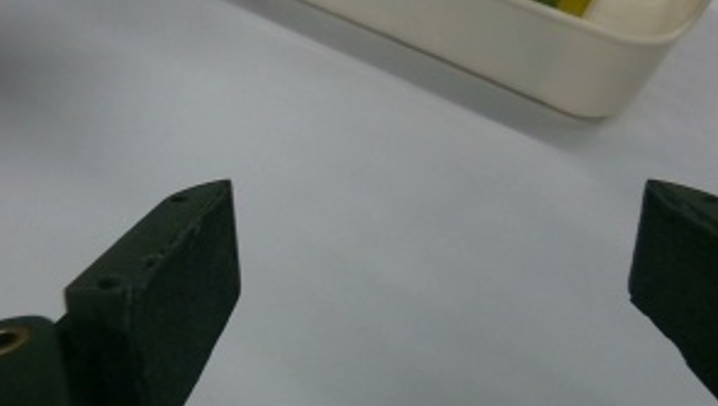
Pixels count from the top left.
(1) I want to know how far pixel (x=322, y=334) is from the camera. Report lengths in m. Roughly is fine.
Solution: 0.16 m
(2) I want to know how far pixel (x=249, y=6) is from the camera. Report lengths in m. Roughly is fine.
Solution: 0.26 m
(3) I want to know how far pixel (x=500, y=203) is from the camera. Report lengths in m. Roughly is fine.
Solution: 0.19 m
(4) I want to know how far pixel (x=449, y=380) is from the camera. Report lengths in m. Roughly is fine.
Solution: 0.16 m
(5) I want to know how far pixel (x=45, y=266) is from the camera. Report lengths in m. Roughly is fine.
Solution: 0.18 m
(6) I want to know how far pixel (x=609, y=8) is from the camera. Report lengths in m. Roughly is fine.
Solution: 0.26 m
